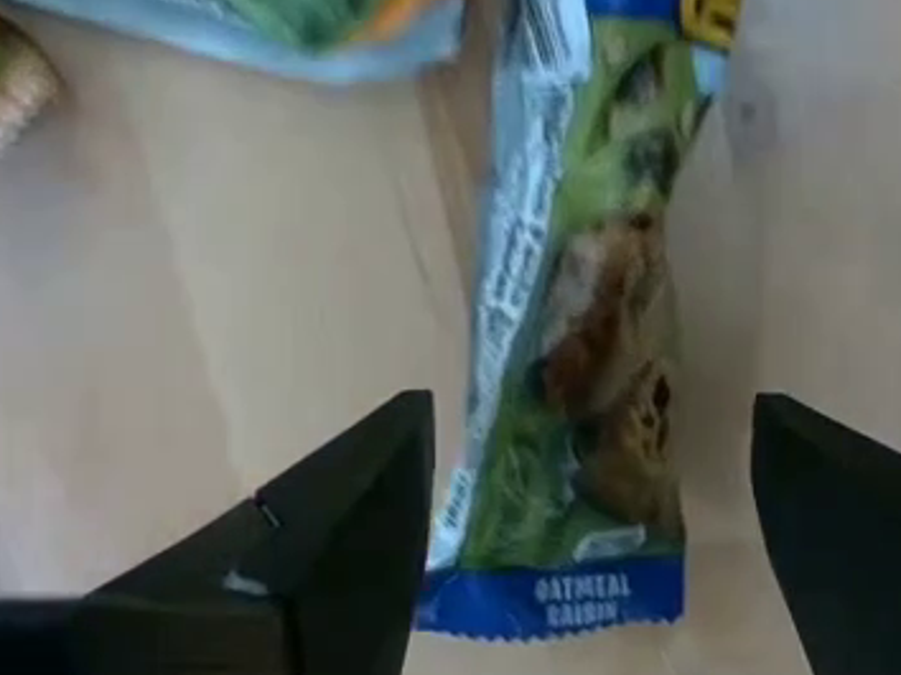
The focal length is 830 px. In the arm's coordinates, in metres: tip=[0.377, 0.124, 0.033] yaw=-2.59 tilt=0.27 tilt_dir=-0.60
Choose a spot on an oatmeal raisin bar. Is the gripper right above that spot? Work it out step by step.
Oatmeal raisin bar: pixel (589, 329)
Going straight down, the gripper lands at: (595, 424)
Error right in the picture ≈ 0.000 m
Error up in the picture ≈ 0.013 m
Picture right, in the arm's axes = (cos(yaw), sin(yaw)) = (cos(-2.59), sin(-2.59)) = (-0.852, -0.524)
Picture up, in the arm's axes = (-sin(yaw), cos(yaw)) = (0.524, -0.852)
Move = error right × picture right + error up × picture up = 0.000 × (-0.852, -0.524) + 0.013 × (0.524, -0.852) = (0.007, -0.011) m
New position = tip + move = (0.377, 0.124) + (0.007, -0.011) = (0.384, 0.113) m
Distance to move = √(0.007² + (-0.011)²) = 0.013 m
Lined up (within 0.02 m)? 0.013 < 0.02, so yes
